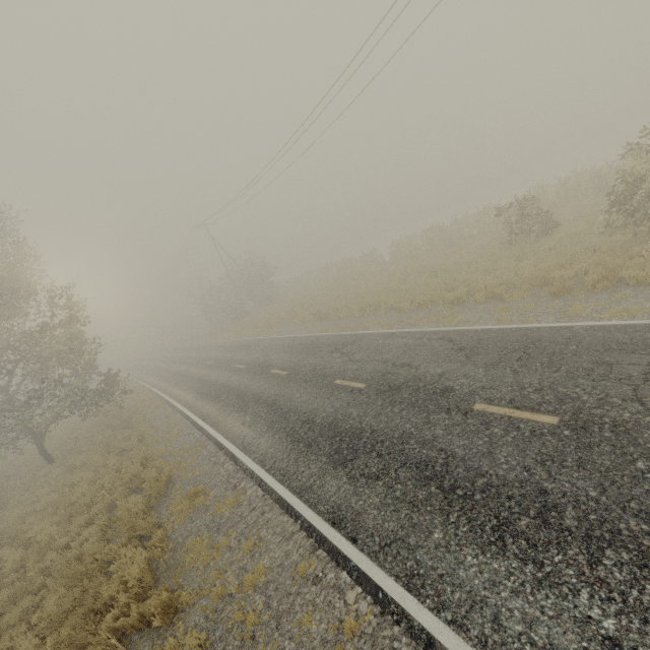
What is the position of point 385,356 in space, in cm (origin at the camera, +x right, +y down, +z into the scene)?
(202, 107, 1088)

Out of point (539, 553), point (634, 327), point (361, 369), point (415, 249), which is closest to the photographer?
point (539, 553)

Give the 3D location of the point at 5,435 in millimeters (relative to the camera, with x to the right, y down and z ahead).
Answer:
(-19518, 6734, 19859)

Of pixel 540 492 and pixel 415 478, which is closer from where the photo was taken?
pixel 540 492

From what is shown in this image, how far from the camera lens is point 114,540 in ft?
28.9

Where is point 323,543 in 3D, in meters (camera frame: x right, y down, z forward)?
(-0.03, 3.75, 5.57)

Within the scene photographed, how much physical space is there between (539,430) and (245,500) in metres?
6.42

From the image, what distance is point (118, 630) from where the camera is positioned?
593cm

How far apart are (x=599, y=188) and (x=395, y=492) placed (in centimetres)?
2038

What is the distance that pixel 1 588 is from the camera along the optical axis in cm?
869

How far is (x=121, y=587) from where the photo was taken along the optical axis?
6.66 meters

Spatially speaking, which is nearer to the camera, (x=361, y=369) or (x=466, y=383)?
(x=466, y=383)

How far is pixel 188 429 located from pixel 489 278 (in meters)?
14.0

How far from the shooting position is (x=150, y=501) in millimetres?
9719

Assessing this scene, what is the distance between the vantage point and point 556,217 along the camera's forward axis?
17.0 metres

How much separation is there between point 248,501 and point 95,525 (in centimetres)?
543

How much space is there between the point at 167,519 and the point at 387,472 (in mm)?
6117

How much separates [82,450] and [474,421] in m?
20.0

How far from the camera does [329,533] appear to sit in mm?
5613

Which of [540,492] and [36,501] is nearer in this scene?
[540,492]

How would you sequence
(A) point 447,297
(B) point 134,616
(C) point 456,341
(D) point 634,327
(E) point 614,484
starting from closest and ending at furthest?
(E) point 614,484
(B) point 134,616
(D) point 634,327
(C) point 456,341
(A) point 447,297
